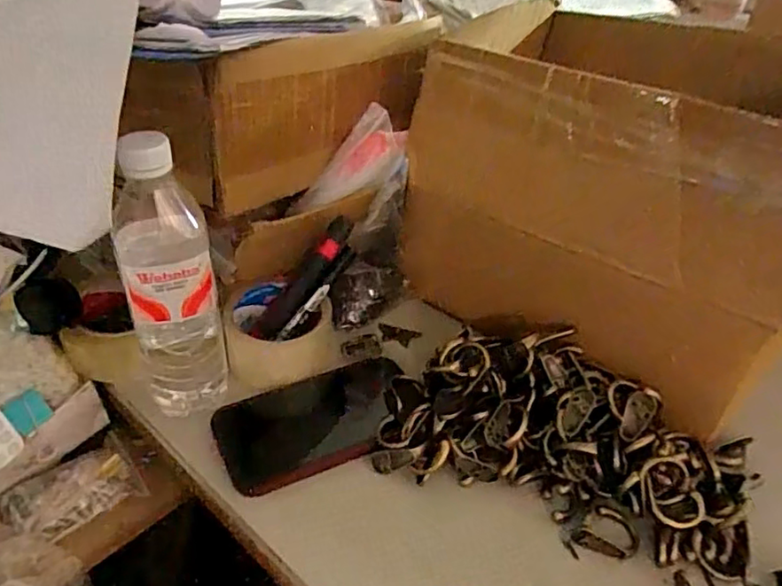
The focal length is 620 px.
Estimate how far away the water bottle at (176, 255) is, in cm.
43.8
